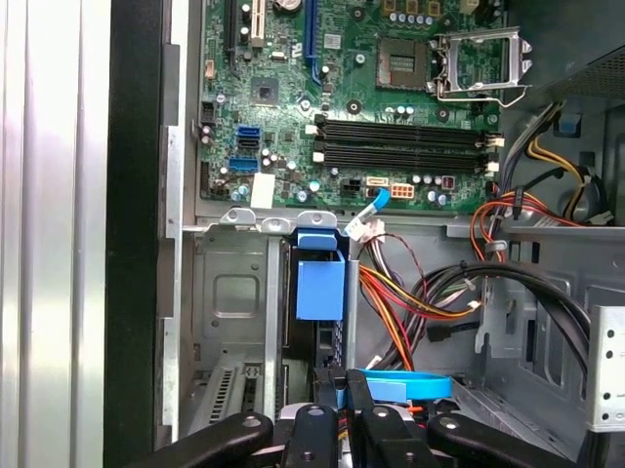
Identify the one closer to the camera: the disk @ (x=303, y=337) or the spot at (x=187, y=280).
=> disk @ (x=303, y=337)
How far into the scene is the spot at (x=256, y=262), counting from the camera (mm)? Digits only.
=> 320
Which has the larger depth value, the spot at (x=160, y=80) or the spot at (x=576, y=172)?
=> spot at (x=576, y=172)
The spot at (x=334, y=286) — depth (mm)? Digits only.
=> 172
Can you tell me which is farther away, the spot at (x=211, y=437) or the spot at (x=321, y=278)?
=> spot at (x=321, y=278)
